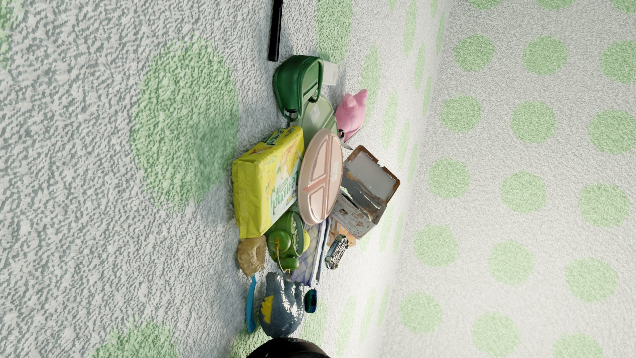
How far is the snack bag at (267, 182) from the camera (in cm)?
91.3
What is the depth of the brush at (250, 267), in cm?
96.3
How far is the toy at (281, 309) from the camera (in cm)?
106.1
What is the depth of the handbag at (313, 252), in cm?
120.5
